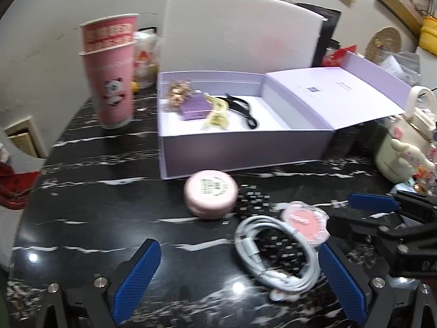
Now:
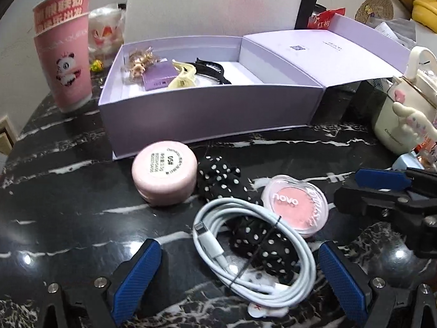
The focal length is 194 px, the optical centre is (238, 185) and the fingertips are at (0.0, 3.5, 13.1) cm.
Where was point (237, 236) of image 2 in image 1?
[266, 242]
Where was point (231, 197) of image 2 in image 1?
[264, 215]
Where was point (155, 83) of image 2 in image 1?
[192, 114]
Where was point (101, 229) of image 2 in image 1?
[156, 234]
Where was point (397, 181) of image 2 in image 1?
[387, 204]
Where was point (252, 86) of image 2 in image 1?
[275, 131]
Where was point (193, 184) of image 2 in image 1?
[234, 204]
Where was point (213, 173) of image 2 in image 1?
[250, 197]
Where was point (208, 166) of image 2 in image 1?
[244, 192]
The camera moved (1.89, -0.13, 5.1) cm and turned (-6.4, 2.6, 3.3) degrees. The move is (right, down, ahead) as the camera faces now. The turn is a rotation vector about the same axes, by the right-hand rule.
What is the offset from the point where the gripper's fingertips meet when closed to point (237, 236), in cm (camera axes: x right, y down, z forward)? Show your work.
In image 1: (266, 242)
Lens distortion: small
Corrected for the turn = (266, 242) rotated by (6.4, -2.6, -3.3) degrees = (259, 217)
Parallax in x = 259 - 237 = 22 px
Pixels from centre = 259 - 238 = 21 px
Depth = (focal length * move right - pixels from centre * move ahead) / parallax = (194 * 1.89 - 21 * 5.1) / 22 = (366.66 - 107.1) / 22 = 259.56 / 22 = 11.8 cm
Right of the camera = (x - centre x) * depth / focal length = (237 - 238) * 11.8 / 194 = -0.1 cm
Down from the camera = (y - centre y) * depth / focal length = (236 - 185) * 11.8 / 194 = 3.1 cm
From the fingertips = (right, down, depth) - fingertips = (-0.1, 3.1, 11.8) - (0.0, 3.5, 13.1) = (-0.1, -0.4, -1.3) cm
Between the fingers? yes
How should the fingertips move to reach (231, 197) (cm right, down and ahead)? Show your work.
In image 1: (264, 215)
Lens distortion: small
Corrected for the turn = (264, 215) rotated by (6.4, -2.6, -3.3) degrees = (256, 192)
Parallax in x = 256 - 231 = 25 px
Pixels from centre = 256 - 238 = 18 px
Depth = (focal length * move right - pixels from centre * move ahead) / parallax = (194 * 1.89 - 18 * 5.1) / 25 = (366.66 - 91.8) / 25 = 274.86 / 25 = 11.0 cm
Right of the camera = (x - centre x) * depth / focal length = (231 - 238) * 11.0 / 194 = -0.4 cm
Down from the camera = (y - centre y) * depth / focal length = (197 - 185) * 11.0 / 194 = 0.7 cm
From the fingertips = (right, down, depth) - fingertips = (-0.4, 0.7, 11.0) - (0.0, 3.5, 13.1) = (-0.4, -2.8, -2.1) cm
Between the fingers? no
